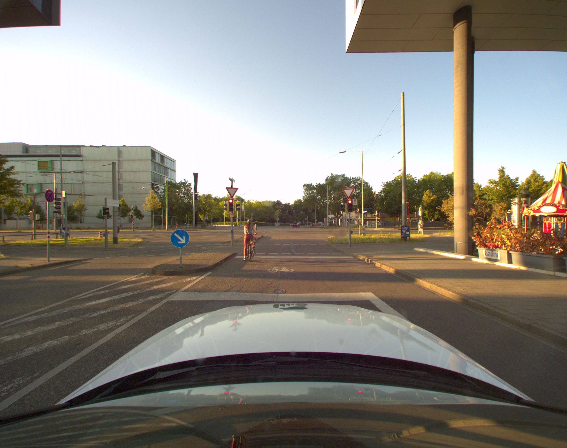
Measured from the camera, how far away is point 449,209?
10313 mm

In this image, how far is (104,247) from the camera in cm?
1545

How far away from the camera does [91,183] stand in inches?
2695

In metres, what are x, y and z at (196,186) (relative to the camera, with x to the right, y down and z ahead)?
(-30.40, -11.94, 71.31)

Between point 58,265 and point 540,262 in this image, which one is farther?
point 58,265

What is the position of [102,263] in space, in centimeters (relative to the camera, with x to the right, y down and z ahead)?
(-809, 176, 928)

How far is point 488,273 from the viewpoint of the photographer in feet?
19.1

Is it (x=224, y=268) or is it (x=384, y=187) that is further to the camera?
(x=384, y=187)

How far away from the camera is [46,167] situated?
67807 millimetres

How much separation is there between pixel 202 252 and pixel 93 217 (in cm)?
8120

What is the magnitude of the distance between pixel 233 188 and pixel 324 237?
1215cm

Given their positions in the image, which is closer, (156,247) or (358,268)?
(358,268)

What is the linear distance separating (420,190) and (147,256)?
7135 centimetres

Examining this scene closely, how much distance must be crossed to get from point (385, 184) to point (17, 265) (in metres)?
78.7

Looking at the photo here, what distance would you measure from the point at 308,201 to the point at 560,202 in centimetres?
5964

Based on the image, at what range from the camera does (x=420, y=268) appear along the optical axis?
6.73 meters

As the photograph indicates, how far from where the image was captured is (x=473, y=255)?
27.2 ft

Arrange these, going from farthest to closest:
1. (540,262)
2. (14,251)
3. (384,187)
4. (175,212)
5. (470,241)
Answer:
(384,187) > (175,212) > (14,251) > (470,241) > (540,262)

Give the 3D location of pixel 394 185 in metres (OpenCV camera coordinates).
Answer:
(33.87, -11.62, 67.21)

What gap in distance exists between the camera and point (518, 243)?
6394 mm

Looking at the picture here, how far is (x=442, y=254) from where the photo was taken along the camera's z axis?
9478 mm

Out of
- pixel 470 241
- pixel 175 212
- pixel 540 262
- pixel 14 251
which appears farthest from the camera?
pixel 175 212

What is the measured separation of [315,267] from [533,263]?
6149 mm
